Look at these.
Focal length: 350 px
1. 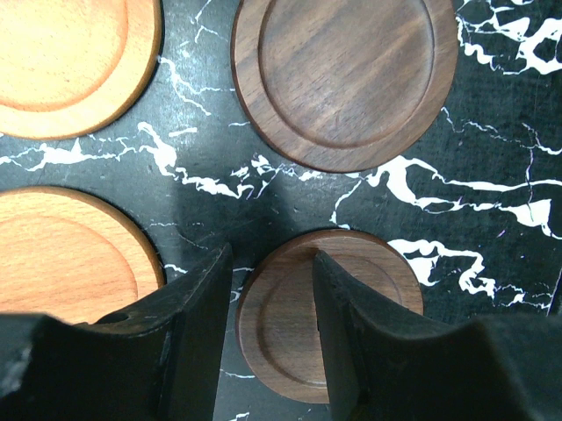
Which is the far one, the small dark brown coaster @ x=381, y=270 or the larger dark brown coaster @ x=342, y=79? The small dark brown coaster.
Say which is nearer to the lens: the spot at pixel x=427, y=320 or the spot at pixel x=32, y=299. The spot at pixel x=427, y=320.
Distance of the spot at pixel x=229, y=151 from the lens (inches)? 5.6 in.
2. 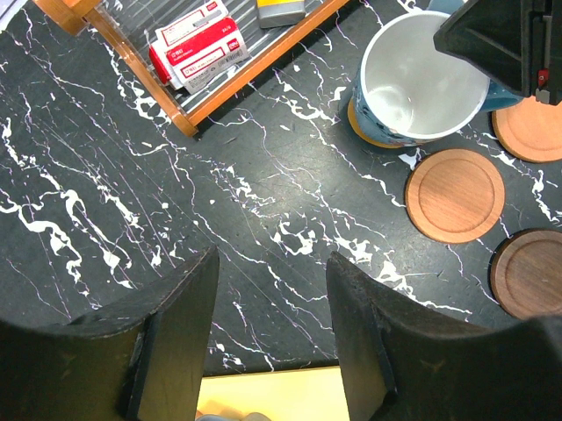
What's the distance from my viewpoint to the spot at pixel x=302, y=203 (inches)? 13.3 in.
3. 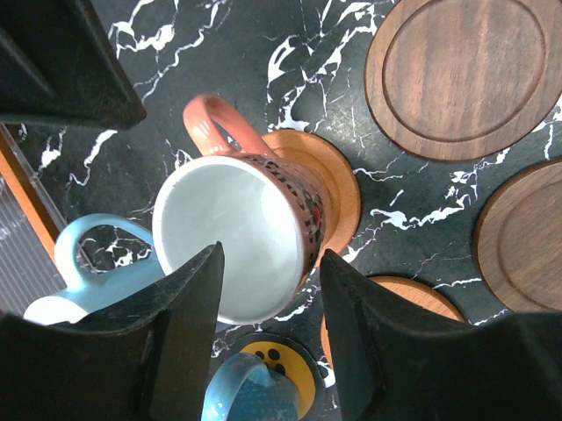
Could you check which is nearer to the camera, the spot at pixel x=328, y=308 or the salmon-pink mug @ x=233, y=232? The spot at pixel x=328, y=308.
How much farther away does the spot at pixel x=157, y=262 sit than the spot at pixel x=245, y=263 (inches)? 2.2 in.
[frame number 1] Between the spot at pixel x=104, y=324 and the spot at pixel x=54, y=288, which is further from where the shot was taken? The spot at pixel x=54, y=288.
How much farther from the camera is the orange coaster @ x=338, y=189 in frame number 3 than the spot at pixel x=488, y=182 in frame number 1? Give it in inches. 1.7 in.
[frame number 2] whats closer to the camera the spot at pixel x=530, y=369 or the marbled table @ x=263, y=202 The spot at pixel x=530, y=369.
